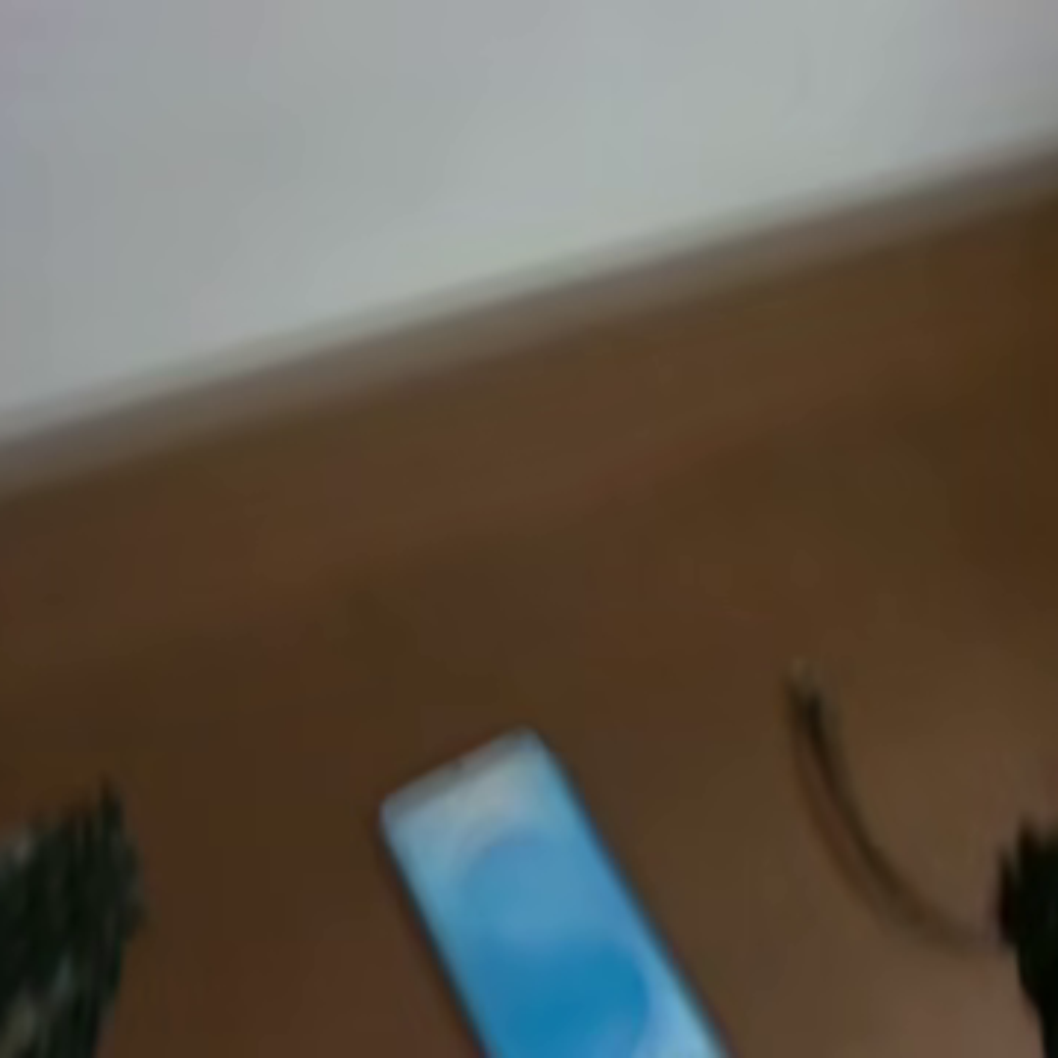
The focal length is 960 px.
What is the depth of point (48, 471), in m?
0.495
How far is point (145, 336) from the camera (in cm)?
47.9
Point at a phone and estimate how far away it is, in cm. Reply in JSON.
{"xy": [568, 983], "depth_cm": 36.6}
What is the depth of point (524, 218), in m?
0.531
